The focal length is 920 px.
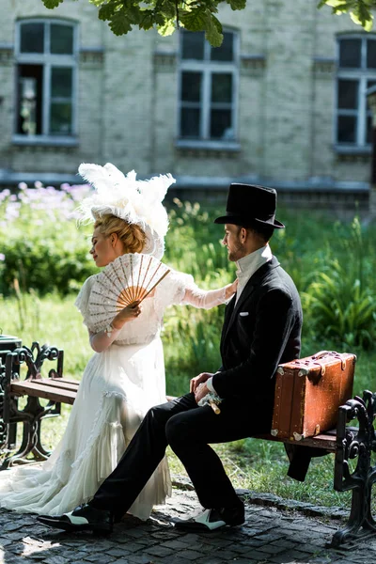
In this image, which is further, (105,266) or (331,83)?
(331,83)

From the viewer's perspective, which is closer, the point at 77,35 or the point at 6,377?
the point at 6,377

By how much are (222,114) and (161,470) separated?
613 inches

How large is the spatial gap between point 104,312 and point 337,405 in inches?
48.5

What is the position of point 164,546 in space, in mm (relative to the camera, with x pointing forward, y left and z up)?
(4203, 105, -1206)

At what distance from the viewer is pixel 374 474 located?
433cm

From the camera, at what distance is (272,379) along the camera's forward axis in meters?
4.22

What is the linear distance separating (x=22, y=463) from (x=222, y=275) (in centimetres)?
456

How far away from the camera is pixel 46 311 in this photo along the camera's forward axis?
415 inches

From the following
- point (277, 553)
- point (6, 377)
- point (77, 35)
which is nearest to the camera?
point (277, 553)

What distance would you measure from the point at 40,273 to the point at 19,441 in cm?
616

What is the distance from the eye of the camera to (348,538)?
4199 mm

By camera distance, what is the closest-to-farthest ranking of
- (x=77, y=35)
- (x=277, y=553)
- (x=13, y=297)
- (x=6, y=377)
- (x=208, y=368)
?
1. (x=277, y=553)
2. (x=6, y=377)
3. (x=208, y=368)
4. (x=13, y=297)
5. (x=77, y=35)

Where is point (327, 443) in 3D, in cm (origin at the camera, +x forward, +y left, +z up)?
(415, -63, -73)

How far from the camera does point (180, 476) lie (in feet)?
17.7

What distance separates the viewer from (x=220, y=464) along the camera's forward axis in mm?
4312

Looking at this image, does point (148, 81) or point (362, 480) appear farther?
point (148, 81)

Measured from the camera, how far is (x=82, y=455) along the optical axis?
4.55 meters

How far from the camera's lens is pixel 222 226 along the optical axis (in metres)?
14.7

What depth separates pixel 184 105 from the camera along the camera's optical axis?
19.5 m

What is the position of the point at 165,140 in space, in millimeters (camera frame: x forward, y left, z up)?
(19172, 459, 2941)

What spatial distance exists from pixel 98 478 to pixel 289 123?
51.7 ft

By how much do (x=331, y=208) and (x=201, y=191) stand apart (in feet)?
9.30
